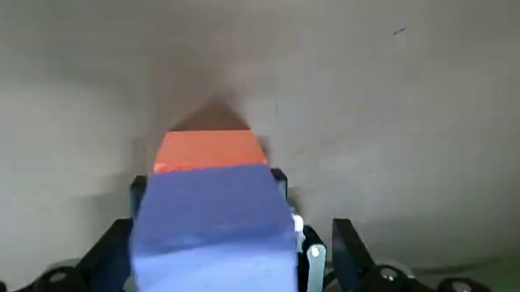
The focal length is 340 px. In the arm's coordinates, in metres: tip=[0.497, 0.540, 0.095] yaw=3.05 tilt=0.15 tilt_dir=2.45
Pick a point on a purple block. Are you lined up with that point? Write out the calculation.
Purple block: at (211, 231)
Where the gripper would land: (236, 221)
Error right in the picture ≈ -0.011 m
Error up in the picture ≈ 0.019 m (measured in the arm's xy plane; from this camera angle, the point appears below the landing spot)
Picture right, in the arm's axes = (cos(yaw), sin(yaw)) = (cos(3.05), sin(3.05)) = (-0.996, 0.091)
Picture up, in the arm's axes = (-sin(yaw), cos(yaw)) = (-0.091, -0.996)
Move = error right * picture right + error up * picture up = -0.011 * (-0.996, 0.091) + 0.019 * (-0.091, -0.996) = (0.009, -0.020) m
Goal = tip + move = (0.497, 0.540) + (0.009, -0.020) = (0.506, 0.520) m
Length of the move = sqrt(0.009^2 + (-0.020)^2) = 0.022 m
Lined up (within 0.02 m)? 0.022 >= 0.02, so no
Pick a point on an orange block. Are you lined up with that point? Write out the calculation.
Orange block: at (209, 151)
Where the gripper would land: (236, 221)
Error right in the picture ≈ -0.012 m
Error up in the picture ≈ 0.022 m
Picture right, in the arm's axes = (cos(yaw), sin(yaw)) = (cos(3.05), sin(3.05)) = (-0.996, 0.091)
Picture up, in the arm's axes = (-sin(yaw), cos(yaw)) = (-0.091, -0.996)
Move = error right * picture right + error up * picture up = -0.012 * (-0.996, 0.091) + 0.022 * (-0.091, -0.996) = (0.010, -0.023) m
Goal = tip + move = (0.497, 0.540) + (0.010, -0.023) = (0.507, 0.517) m
Length of the move = sqrt(0.010^2 + (-0.023)^2) = 0.025 m
Lined up (within 0.02 m)? 0.025 >= 0.02, so no
